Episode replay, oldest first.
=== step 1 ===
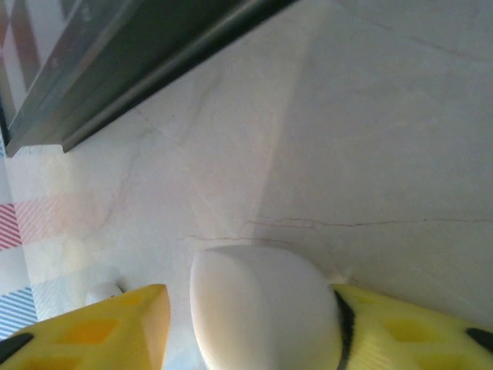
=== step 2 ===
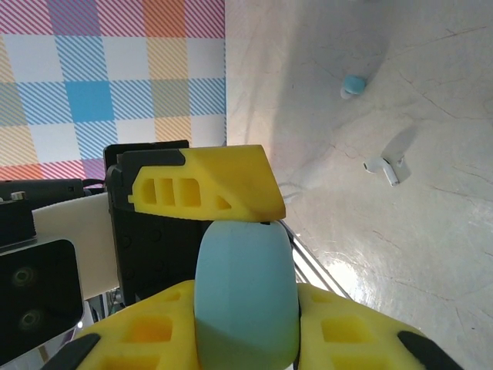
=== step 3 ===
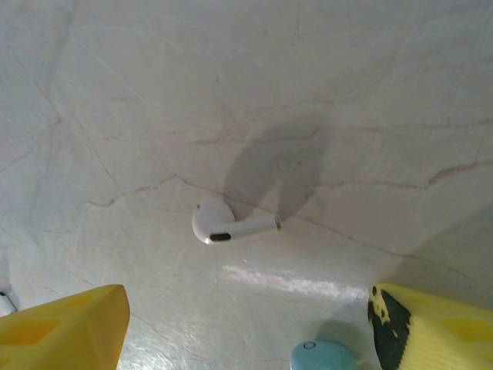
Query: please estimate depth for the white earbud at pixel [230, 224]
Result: 104 millimetres
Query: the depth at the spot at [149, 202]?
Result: 136 millimetres
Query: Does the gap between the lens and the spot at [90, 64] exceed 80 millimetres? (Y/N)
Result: Y
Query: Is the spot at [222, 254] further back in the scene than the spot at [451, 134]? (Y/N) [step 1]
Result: Y
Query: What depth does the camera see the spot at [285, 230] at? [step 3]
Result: 105 millimetres
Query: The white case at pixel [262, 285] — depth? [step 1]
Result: 79 millimetres
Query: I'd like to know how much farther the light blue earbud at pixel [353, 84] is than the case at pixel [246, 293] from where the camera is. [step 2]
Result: 190 millimetres
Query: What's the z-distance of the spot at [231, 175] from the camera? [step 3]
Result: 112 millimetres
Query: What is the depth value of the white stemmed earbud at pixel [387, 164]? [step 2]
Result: 248 millimetres
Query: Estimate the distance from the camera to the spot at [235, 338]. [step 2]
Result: 72 millimetres
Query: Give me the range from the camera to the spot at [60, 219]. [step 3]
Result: 177 millimetres
